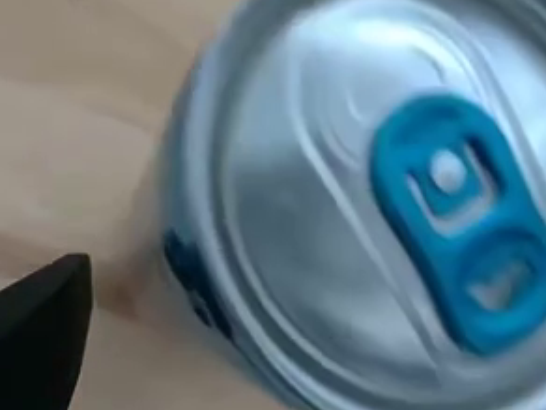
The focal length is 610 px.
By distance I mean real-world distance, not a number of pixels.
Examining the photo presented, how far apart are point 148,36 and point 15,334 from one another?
0.136 meters

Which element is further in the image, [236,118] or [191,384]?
[191,384]

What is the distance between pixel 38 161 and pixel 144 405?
0.078m

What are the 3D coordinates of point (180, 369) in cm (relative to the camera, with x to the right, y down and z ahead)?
(-2.8, 4.8, 18.0)

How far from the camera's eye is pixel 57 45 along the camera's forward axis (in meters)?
0.182

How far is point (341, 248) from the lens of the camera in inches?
2.29

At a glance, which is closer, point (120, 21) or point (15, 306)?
point (15, 306)

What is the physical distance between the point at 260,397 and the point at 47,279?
0.362ft

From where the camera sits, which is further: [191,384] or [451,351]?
[191,384]

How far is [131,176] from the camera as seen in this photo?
18.3 cm

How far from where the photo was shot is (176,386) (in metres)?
0.179

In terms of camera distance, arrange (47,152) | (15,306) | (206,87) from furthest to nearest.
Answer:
(47,152) → (15,306) → (206,87)

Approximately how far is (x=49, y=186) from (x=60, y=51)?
0.140 ft

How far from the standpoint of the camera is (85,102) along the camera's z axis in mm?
182

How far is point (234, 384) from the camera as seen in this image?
183mm

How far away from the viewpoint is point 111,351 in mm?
175

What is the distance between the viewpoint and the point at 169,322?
7.11 inches

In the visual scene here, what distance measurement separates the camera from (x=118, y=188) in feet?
0.595

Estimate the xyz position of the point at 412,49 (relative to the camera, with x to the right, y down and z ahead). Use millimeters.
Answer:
(14, -16, 62)

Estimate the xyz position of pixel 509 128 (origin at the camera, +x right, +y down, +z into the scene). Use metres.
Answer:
(0.025, -0.008, 0.065)

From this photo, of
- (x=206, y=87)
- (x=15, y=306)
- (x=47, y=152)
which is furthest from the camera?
(x=47, y=152)

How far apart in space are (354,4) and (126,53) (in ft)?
0.461
